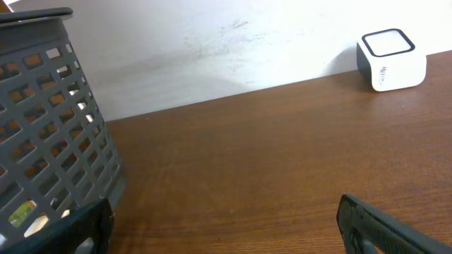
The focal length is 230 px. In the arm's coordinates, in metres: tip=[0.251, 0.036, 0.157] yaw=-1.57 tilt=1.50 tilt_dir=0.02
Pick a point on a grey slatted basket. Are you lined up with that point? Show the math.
Grey slatted basket: at (61, 165)
Spot straight below the gripper: below the image
Gap right in the image ≈ -0.219 m
Gap up in the image ≈ 0.148 m
Image right, in the arm's axes = (cos(yaw), sin(yaw)) = (cos(-1.57), sin(-1.57)) = (0.001, -1.000)
Image up, in the arm's axes = (-sin(yaw), cos(yaw)) = (1.000, 0.001)
Move = gap right * image right + gap up * image up = -0.219 * (0.001, -1.000) + 0.148 * (1.000, 0.001) = (0.148, 0.219) m
New position = tip + move = (0.251, 0.036) + (0.148, 0.219) = (0.399, 0.255) m
Length of the move = sqrt(0.148^2 + 0.219^2) = 0.264 m
Lined up (within 0.02 m)? 0.264 >= 0.02, so no
